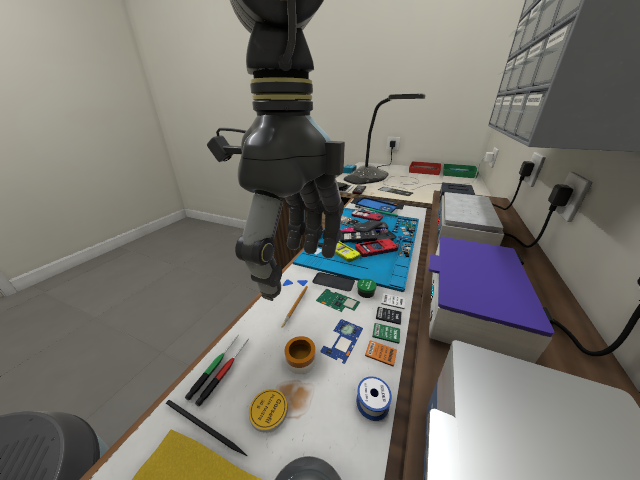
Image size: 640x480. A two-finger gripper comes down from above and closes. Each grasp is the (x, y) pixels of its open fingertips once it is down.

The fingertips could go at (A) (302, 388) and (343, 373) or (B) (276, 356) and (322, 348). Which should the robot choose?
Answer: B

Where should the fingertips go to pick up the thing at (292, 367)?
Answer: [[279, 360], [321, 354]]

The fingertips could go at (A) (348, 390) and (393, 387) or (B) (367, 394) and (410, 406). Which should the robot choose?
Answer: A

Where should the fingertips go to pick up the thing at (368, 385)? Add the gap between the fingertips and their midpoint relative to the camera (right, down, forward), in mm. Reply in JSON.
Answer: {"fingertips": [[350, 392], [397, 409]], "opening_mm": 68, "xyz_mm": [78, 235, 359]}

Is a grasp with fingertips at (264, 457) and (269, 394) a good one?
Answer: No

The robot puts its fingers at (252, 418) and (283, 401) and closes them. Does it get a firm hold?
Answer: No

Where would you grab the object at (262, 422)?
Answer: [[241, 421], [294, 399]]

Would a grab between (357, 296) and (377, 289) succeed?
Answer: Yes

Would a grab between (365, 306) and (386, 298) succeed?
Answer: No

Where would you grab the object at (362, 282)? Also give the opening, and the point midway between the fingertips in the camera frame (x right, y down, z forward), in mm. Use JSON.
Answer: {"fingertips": [[352, 289], [379, 293]], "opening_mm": 64, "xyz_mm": [106, 119, 569]}

